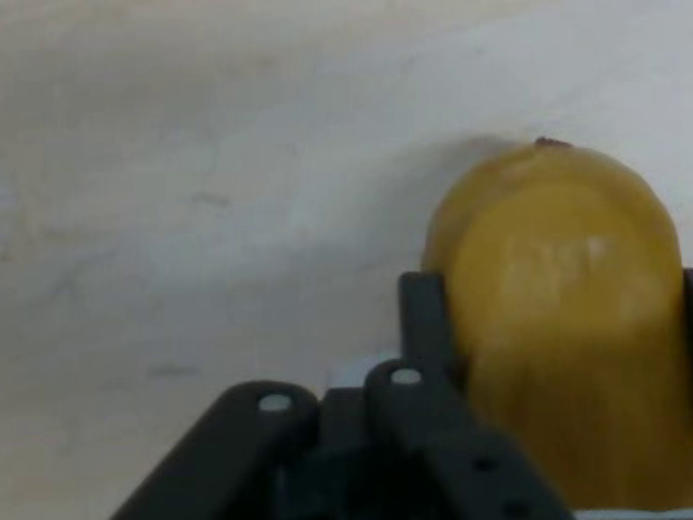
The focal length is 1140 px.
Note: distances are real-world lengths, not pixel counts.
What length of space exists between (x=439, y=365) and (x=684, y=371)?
0.139 ft

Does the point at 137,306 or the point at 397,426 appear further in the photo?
the point at 137,306

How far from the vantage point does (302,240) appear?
8.21 inches

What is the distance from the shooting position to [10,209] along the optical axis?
0.689ft

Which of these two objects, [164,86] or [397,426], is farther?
[164,86]

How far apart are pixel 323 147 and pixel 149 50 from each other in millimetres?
36

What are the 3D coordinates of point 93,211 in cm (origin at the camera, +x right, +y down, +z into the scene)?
(-4.6, -0.9, 20.9)

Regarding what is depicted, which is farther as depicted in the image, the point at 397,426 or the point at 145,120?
the point at 145,120

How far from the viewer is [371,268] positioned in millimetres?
208

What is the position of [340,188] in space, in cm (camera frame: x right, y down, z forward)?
(-0.1, -1.3, 20.8)

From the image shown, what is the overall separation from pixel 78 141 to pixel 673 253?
10.6 centimetres

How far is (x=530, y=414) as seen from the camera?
0.560 feet

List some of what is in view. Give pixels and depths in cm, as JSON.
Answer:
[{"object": "yellow-brown potato", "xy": [580, 317], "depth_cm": 17.3}]

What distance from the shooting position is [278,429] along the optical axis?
13.9 centimetres

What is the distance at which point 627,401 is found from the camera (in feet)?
0.558

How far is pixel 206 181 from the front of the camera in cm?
20.9

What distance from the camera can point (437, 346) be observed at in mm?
166
